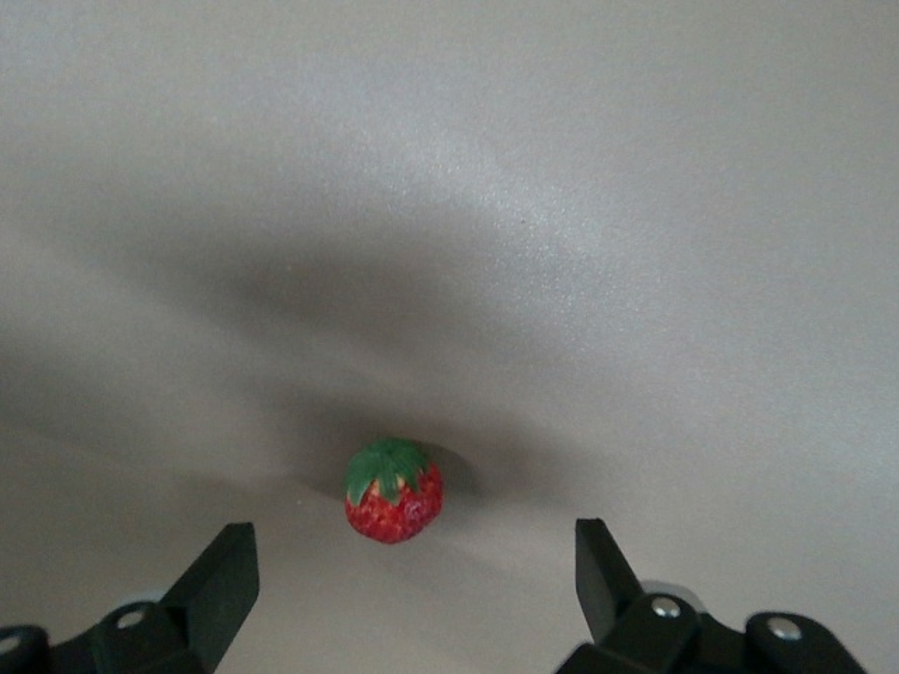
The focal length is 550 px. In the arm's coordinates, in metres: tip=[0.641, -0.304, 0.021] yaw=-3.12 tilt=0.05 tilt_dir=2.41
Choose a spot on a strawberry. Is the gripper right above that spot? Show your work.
Strawberry: pixel (395, 485)
Going straight down, the gripper lands at: (417, 535)
Gap right in the image ≈ -0.007 m
Gap up in the image ≈ 0.017 m
Image right, in the arm's axes = (cos(yaw), sin(yaw)) = (cos(-3.12), sin(-3.12)) = (-1.000, -0.022)
Image up, in the arm's axes = (-sin(yaw), cos(yaw)) = (0.022, -1.000)
Move = gap right × image right + gap up × image up = -0.007 × (-1.000, -0.022) + 0.017 × (0.022, -1.000) = (0.007, -0.017) m
New position = tip + move = (0.641, -0.304) + (0.007, -0.017) = (0.648, -0.321) m
Length of the move = √(0.007² + (-0.017)²) = 0.018 m
Lined up (within 0.02 m)? 0.018 < 0.02, so yes
